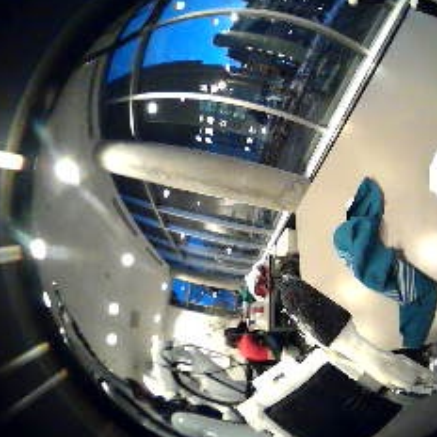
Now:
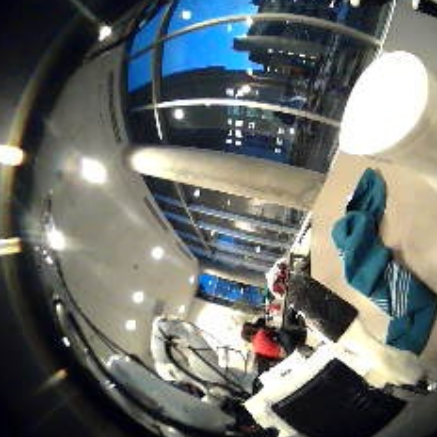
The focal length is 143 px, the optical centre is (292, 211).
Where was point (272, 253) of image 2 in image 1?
[242, 255]
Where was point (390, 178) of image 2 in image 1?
[384, 185]
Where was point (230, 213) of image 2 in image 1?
[200, 215]
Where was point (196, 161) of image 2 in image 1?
[170, 159]
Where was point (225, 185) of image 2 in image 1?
[199, 185]
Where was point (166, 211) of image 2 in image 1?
[135, 214]
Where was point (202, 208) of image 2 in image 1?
[172, 209]
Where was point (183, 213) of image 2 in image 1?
[153, 215]
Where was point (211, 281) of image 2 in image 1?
[184, 287]
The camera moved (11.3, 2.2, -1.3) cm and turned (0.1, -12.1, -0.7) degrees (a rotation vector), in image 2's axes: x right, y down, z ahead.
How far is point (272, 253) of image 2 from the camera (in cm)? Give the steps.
Same point in image 1: (242, 255)
Lens distortion: small
Without the rotation = (242, 255) rotated by (-0.1, 12.1, 0.7) degrees = (273, 253)
Disparity in x = 273 - 272 = 1 px, too small to triangulate
Estimated depth ≈ 501.8 cm
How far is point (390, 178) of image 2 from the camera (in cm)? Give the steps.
Same point in image 1: (384, 185)
Lens distortion: too large to triangulate
Estimated depth ≈ 35.2 cm
